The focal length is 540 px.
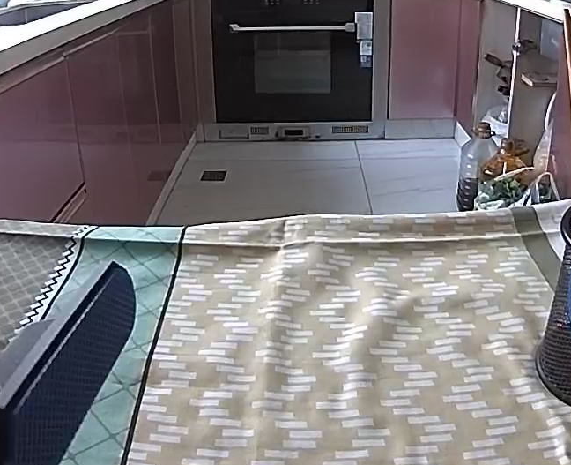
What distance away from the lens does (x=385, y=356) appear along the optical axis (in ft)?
1.042

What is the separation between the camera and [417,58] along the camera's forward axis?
237.8 cm

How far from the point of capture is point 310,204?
204.9 centimetres

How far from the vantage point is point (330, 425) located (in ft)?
0.903

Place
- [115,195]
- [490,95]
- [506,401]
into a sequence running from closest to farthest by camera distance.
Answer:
[506,401], [115,195], [490,95]

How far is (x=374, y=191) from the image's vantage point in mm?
2124

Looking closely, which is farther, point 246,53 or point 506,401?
point 246,53

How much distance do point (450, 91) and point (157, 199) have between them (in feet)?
4.873

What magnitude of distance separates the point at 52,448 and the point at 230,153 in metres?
2.445

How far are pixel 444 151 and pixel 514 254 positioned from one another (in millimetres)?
2134

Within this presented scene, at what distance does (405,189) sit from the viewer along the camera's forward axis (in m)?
2.129

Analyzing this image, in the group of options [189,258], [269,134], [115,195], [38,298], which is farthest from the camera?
[269,134]

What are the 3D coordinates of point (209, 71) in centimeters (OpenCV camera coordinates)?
(-36.4, -73.6, 243.3)

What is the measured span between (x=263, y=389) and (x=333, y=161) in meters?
2.136

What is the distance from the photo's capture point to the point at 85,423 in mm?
273

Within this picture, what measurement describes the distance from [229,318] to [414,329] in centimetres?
11.8

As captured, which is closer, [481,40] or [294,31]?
[481,40]

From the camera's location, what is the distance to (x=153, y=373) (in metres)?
0.310

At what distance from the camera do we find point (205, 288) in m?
0.385

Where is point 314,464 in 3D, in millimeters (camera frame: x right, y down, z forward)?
(11, 117, 254)

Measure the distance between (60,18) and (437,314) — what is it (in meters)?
1.115

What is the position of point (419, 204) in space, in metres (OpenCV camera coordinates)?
(0.505, -0.100, 2.010)

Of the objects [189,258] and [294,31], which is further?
[294,31]
